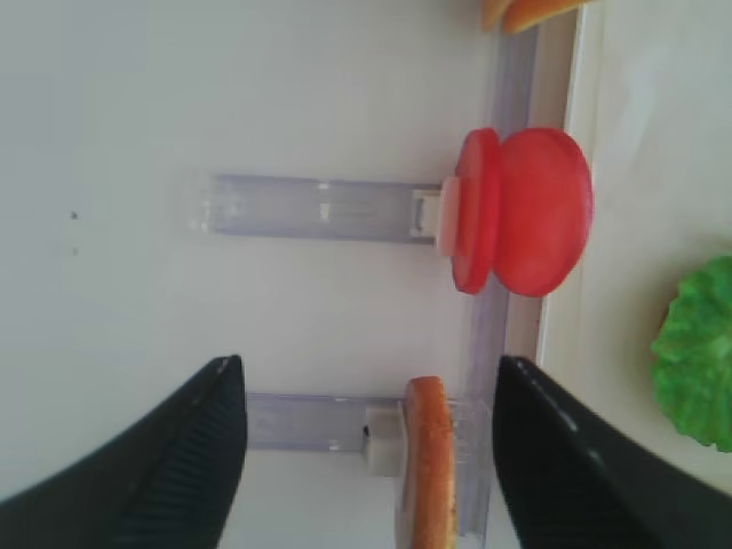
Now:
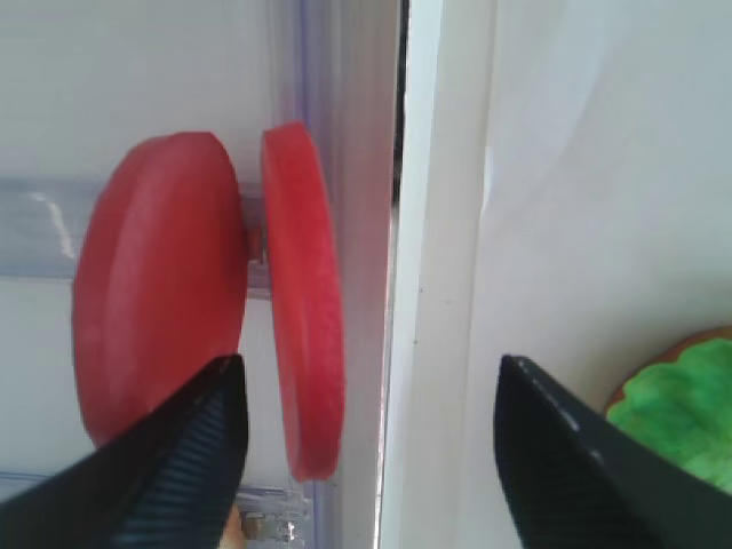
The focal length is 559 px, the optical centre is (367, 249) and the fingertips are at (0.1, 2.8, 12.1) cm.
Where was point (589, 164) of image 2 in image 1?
[647, 166]
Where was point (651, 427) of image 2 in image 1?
[693, 313]
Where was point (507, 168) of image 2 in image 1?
[605, 169]
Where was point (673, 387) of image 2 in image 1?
[703, 285]
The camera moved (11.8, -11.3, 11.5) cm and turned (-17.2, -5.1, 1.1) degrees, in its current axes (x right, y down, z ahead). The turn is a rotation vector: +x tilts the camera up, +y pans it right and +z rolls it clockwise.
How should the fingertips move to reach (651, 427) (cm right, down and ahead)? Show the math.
Match in image 1: (693, 313)
Lens distortion: small
Without the rotation = (693, 313) rotated by (17.2, 5.1, -1.1) degrees = (768, 135)
Parallax in y = 135 - 427 = -292 px
Pixels from centre = 135 - 249 = -114 px
Depth = (focal length * move down - pixels from centre * move ahead) / parallax = (559 * (-11.3) - (-114) * 11.5) / (-292) = (-6316.7 - (-1311)) / (-292) = -5005.7 / (-292) = 17.1 cm
Right of the camera ≈ 8.6 cm
Down from the camera ≈ 5.4 cm
From the fingertips = (right, down, depth) - fingertips = (8.6, 5.4, 17.1) - (0.1, 2.8, 12.1) = (8.5, 2.6, 5.0) cm
Between the fingers? no
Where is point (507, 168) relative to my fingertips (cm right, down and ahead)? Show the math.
Match in image 1: (605, 169)
Lens distortion: small
Without the rotation = (605, 169) rotated by (17.2, 5.1, -1.1) degrees = (691, -30)
Parallax in y = -30 - 168 = -198 px
Pixels from centre = -30 - 249 = -279 px
Depth = (focal length * move down - pixels from centre * move ahead) / parallax = (559 * (-11.3) - (-279) * 11.5) / (-198) = (-6316.7 - (-3208.5)) / (-198) = -3108.2 / (-198) = 15.7 cm
Right of the camera = (x - centre x) * depth / focal length = (507 - 367) * 15.7 / 559 = 3.9 cm
Down from the camera = (y - centre y) * depth / focal length = (168 - 249) * 15.7 / 559 = -2.3 cm
From the fingertips = (right, down, depth) - fingertips = (3.9, -2.3, 15.7) - (0.1, 2.8, 12.1) = (3.8, -5.1, 3.6) cm
Between the fingers? no
